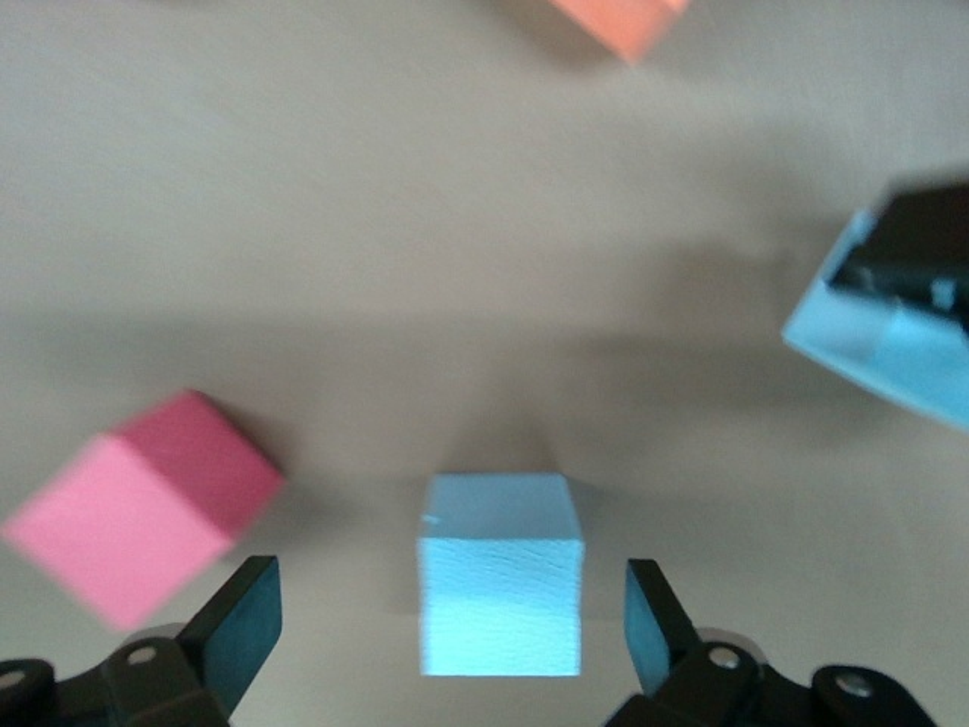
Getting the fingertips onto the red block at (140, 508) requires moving one hundred seventeen millimetres to the left, eight millimetres up and forty-eight millimetres forward.
